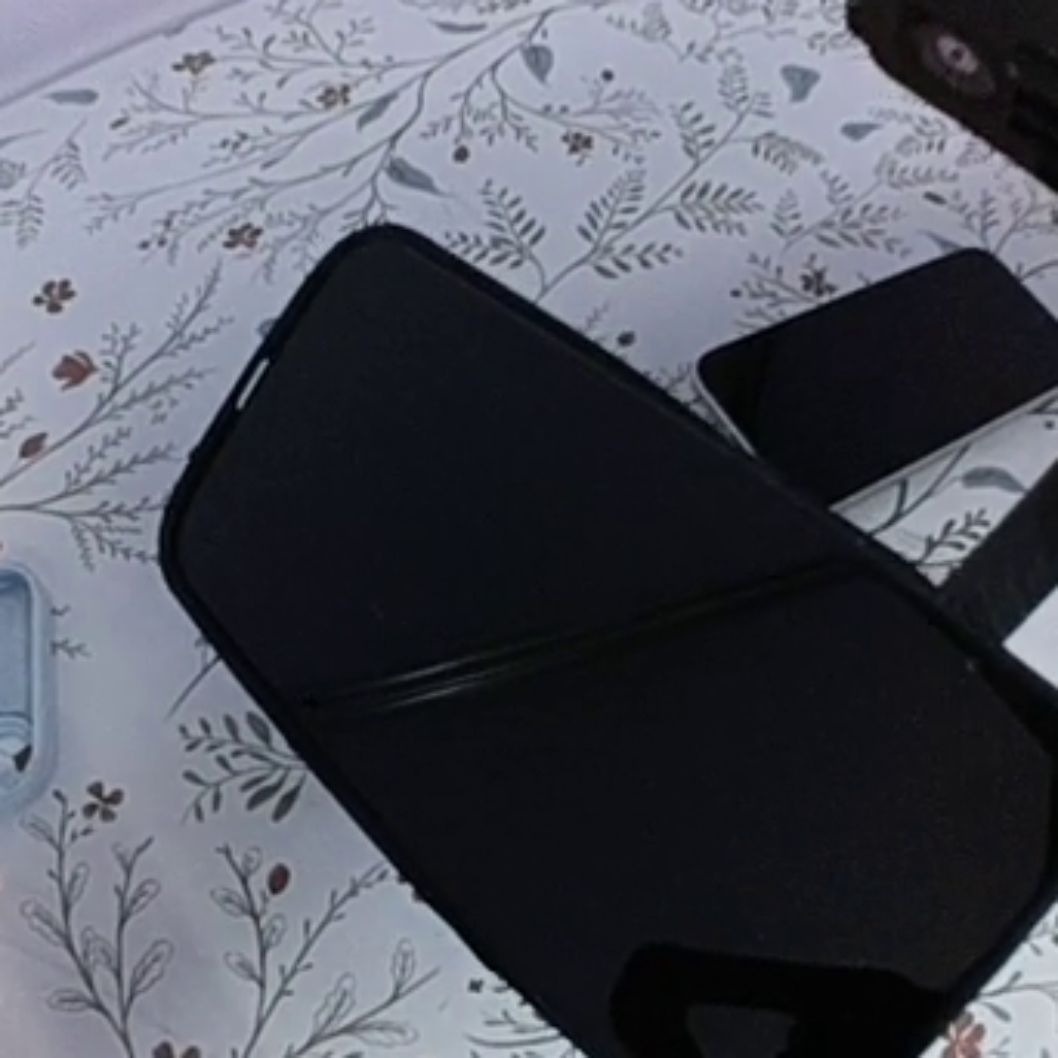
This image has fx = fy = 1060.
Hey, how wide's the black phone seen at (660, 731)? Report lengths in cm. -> 7
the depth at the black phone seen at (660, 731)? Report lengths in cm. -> 13
